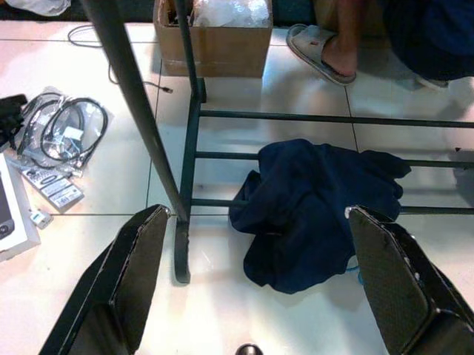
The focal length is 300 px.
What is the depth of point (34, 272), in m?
0.699
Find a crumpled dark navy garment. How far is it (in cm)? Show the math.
Pixel: (311, 208)
Endpoints: (293, 293), (331, 145)
Span in the image = √((331 − 293)² + (293 − 145)²) = 153 px
True span ≈ 34.8 cm
Depth = focal length × true span / span in the image = 300 × 34.8 / 153 = 68.2 cm
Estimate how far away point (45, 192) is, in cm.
73.3
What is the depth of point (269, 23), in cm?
77.1
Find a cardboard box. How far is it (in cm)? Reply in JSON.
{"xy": [215, 41], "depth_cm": 78.9}
